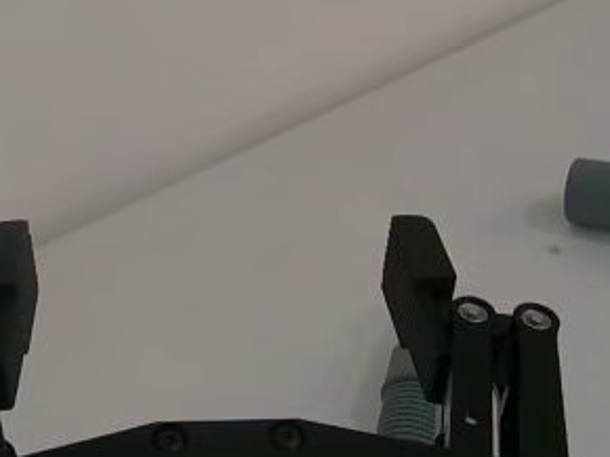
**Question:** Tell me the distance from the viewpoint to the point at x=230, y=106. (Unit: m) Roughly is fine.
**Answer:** 0.42

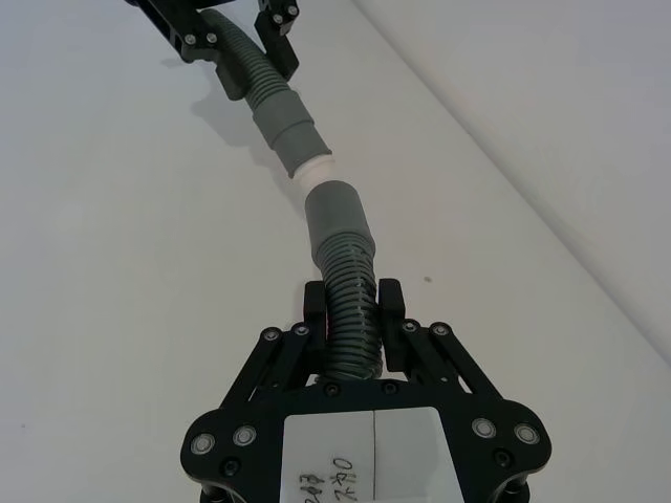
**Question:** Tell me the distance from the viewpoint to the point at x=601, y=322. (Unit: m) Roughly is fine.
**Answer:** 0.29

